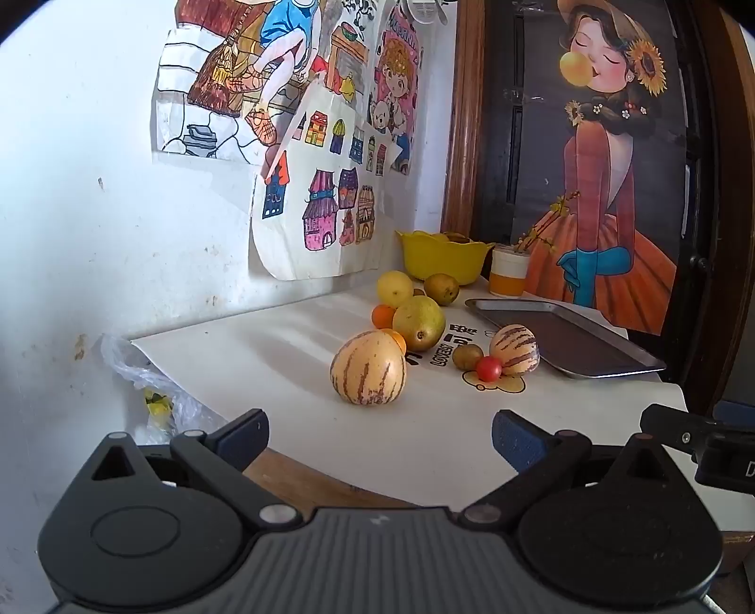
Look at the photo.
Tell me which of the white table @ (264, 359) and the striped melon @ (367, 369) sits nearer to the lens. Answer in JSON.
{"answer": "striped melon"}
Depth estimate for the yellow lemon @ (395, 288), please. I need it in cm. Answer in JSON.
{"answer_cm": 48.0}
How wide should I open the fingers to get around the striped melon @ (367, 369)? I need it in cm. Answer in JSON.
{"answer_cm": 5.1}
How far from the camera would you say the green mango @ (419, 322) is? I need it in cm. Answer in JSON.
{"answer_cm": 32.2}
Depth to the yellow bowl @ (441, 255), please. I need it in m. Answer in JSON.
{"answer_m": 0.652}
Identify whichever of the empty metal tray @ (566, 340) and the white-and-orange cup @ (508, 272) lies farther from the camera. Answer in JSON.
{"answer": "white-and-orange cup"}
